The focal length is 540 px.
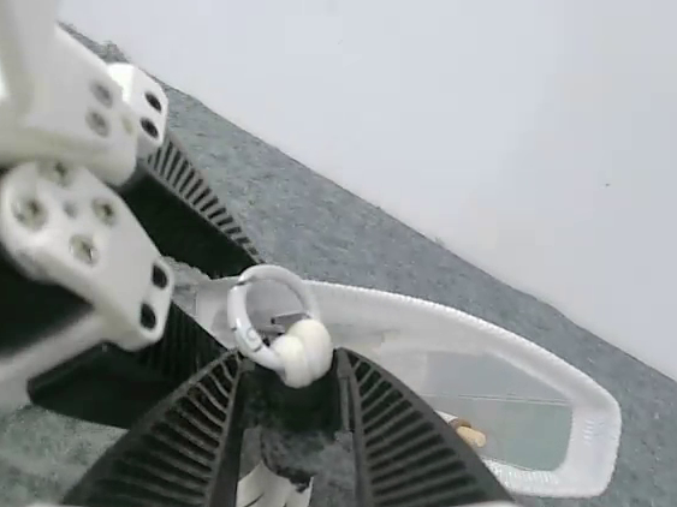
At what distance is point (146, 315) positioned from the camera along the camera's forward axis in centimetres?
12.5

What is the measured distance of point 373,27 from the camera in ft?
1.525

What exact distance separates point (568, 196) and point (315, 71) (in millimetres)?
251

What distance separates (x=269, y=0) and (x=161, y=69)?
0.467ft

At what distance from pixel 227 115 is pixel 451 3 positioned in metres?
0.247

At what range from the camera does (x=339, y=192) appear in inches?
19.67

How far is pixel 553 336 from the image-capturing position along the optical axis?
1.485 ft

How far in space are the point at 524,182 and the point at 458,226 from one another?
0.076m

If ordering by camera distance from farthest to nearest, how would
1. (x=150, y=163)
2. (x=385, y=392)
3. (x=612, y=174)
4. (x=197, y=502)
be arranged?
(x=612, y=174) > (x=150, y=163) > (x=385, y=392) > (x=197, y=502)

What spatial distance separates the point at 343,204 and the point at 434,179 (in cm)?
9.1

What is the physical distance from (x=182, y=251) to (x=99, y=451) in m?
0.157

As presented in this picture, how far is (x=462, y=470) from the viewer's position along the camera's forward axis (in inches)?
3.39

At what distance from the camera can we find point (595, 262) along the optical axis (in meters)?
0.466

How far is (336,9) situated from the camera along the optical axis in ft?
1.544

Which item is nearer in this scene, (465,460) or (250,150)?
(465,460)

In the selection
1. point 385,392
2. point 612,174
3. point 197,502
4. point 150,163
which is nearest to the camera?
point 197,502

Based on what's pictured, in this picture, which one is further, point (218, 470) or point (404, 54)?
point (404, 54)

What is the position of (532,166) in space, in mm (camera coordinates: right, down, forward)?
(163, -73, 458)

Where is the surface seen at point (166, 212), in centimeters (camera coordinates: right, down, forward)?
(-5.0, -1.2, 15.8)

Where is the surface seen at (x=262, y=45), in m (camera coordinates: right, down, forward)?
(-0.072, -0.198, 0.512)

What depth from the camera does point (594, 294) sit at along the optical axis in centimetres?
47.7

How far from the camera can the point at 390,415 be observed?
102 mm

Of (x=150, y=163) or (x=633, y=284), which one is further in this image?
(x=633, y=284)
